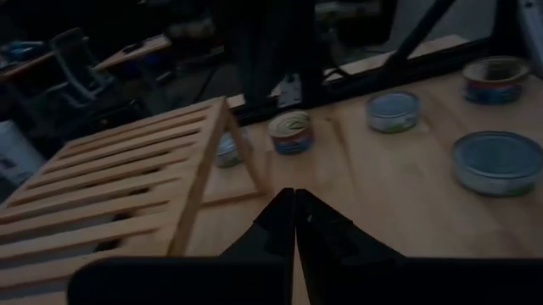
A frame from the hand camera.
Which is the more faraway one, the spot at (28, 63) or the spot at (237, 231)? Answer in a sentence. -> Out of the spot at (28, 63) and the spot at (237, 231), the one further from the camera is the spot at (28, 63).
how far between the spot at (518, 59) and the spot at (530, 122)
In mm, please. Answer in a sentence. -> A string stretched from the spot at (518, 59) to the spot at (530, 122) would measure 122mm.
Report the depth value at the spot at (298, 205). In mm, please. Answer in a sentence. -> The estimated depth of the spot at (298, 205) from the camera is 90mm.
Work out how far the spot at (518, 59) is from the camera's viewpoint. In mm, please. Answer in a sentence. -> Looking through the camera, the spot at (518, 59) is about 433mm away.
Determine whether the spot at (266, 57) is positioned at a distance of less than 420mm from the camera. -> yes
Between the spot at (530, 122) and the spot at (286, 70), which is nearer the lens? Answer in a sentence. -> Comparing how far the spot at (286, 70) and the spot at (530, 122) are from the camera, the nearer is the spot at (286, 70).
